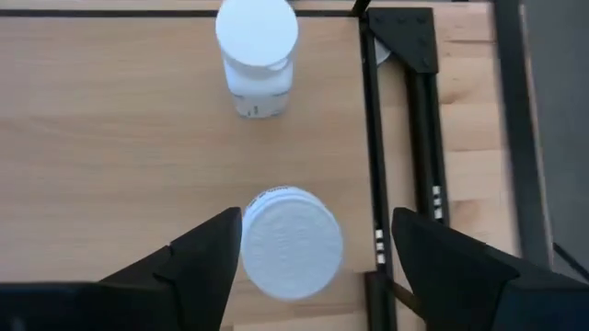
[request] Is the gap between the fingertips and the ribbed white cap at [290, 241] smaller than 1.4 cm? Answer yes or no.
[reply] No.
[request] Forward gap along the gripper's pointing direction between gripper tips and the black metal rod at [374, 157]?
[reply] 12.3 cm.
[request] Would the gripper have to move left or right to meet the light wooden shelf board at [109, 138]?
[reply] Left.
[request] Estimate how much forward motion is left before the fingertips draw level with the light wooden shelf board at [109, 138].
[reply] 10.9 cm.
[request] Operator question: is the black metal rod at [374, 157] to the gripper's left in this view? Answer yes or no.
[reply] No.
